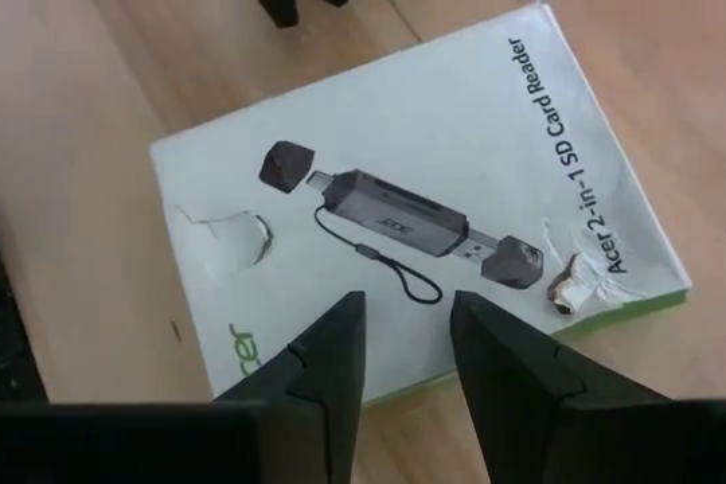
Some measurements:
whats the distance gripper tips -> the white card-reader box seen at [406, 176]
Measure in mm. 36 mm
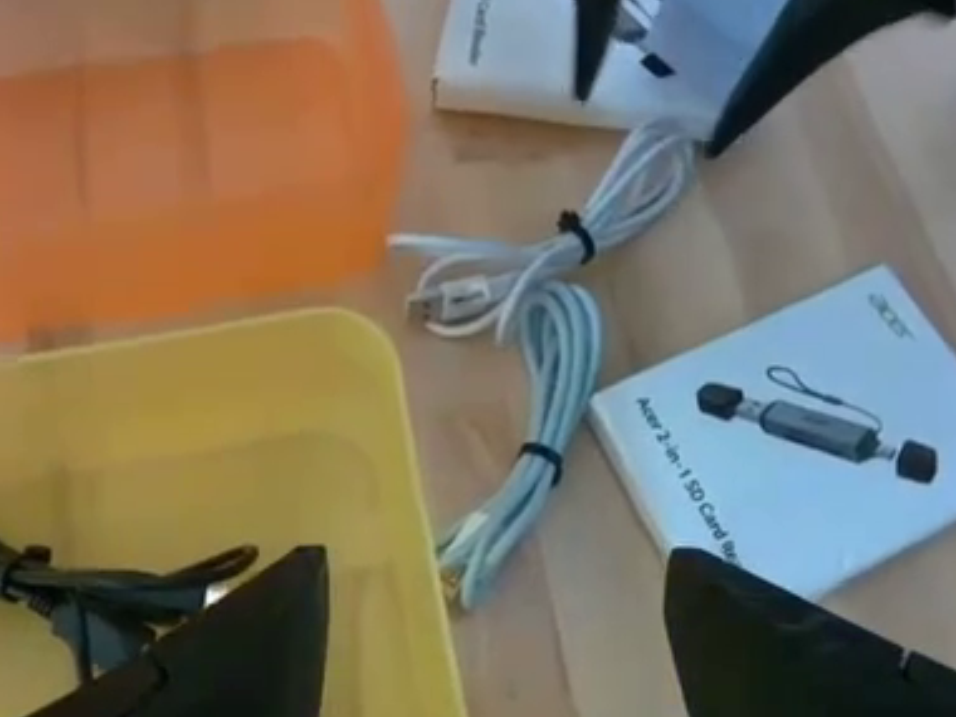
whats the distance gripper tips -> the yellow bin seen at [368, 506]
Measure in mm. 150 mm
